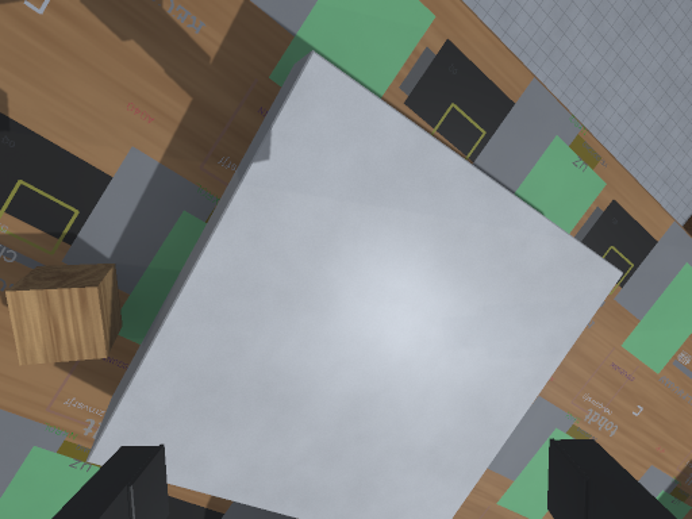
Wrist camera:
Along the viewing direction, how far away is the cube at (65, 312)? Use mm. 203 mm
How much extra depth does the spot at (604, 303) have over the spot at (464, 338)? Use mm. 89 mm
I want to know how far the box at (353, 319) is from the camera. Use mm. 221 mm
From this vantage point, how far off is the spot at (139, 433)? Use mm. 211 mm
From the camera, how far is the spot at (327, 57)? Use mm. 233 mm
Quick one: depth of the spot at (658, 188)? Use mm. 1327 mm
What's the spatial distance between the spot at (658, 188) and the box at (353, 319)? Use mm. 1459 mm
Find out if the spot at (529, 315) is farther than 100 mm from the camera
(Y/N) Y
